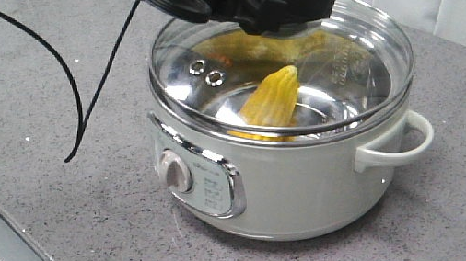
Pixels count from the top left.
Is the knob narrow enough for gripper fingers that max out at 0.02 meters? No
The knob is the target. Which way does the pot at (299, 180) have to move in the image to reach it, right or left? Left
